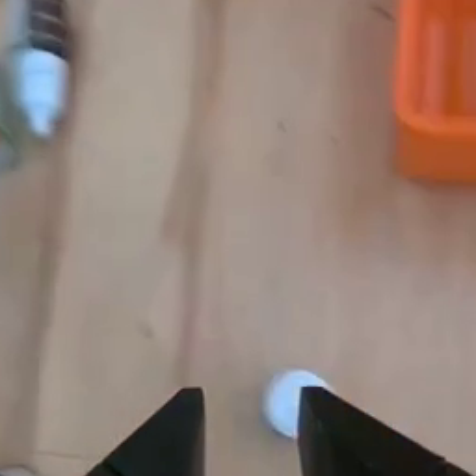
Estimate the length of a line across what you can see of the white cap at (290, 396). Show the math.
True size ~ 1.8 cm
Opposite edges: (271, 426), (308, 370)
Size in pixels = sqrt((308 - 271)**2 + (426 - 370)**2) = 67 px
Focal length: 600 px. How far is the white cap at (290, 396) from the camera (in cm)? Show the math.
Distance = focal length * true size / size in pixels = 600 * 1.8 / 67 = 16.1 cm
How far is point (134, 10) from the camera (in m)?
0.216
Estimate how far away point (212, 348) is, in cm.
19.4
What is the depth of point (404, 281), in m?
0.192
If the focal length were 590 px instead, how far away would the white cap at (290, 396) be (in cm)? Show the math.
Distance = focal length * true size / size in pixels = 590 * 1.8 / 67 = 15.9 cm
